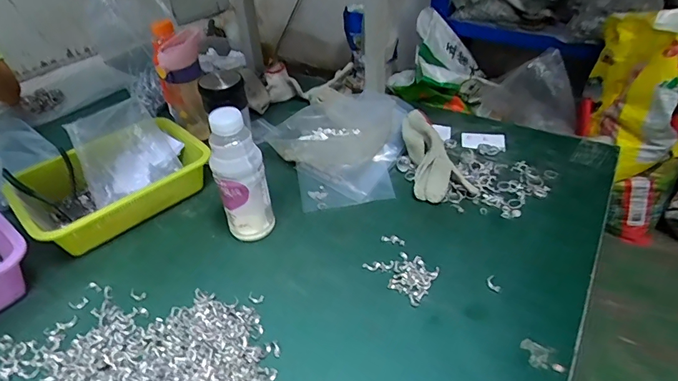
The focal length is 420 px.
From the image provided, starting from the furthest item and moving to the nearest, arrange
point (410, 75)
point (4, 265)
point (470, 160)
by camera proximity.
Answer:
point (410, 75) > point (470, 160) > point (4, 265)

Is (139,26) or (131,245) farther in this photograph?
(139,26)

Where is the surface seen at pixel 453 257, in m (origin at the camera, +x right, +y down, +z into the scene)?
(0.154, 0.090, 0.570)

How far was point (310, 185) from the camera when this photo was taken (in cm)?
71.6

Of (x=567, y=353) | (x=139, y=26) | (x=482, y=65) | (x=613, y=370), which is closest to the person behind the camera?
(x=567, y=353)

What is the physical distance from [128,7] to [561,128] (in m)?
1.372

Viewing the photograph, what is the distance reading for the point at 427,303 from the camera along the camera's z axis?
1.721 feet

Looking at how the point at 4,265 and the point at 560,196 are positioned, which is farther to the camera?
the point at 560,196

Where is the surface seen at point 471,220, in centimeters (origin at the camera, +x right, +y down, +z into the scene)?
(19.9, 4.6, 63.7)

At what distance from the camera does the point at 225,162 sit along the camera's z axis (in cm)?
53.8

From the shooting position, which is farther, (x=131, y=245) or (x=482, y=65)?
(x=482, y=65)

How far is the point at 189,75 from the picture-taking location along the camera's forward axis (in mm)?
759

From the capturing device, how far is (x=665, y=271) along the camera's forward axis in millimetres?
1454

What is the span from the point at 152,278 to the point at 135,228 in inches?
4.71

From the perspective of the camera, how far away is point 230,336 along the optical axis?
49.4 cm

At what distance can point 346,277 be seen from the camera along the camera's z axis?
561 millimetres

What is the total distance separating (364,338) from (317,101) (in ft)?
1.785

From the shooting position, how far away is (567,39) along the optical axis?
1602 millimetres

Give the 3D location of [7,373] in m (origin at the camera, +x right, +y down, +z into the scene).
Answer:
(-0.373, 0.206, 0.477)

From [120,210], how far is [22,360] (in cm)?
22.0

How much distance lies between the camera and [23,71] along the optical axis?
181.0 centimetres

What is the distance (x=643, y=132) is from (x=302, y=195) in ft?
4.261

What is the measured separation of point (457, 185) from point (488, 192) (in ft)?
0.163
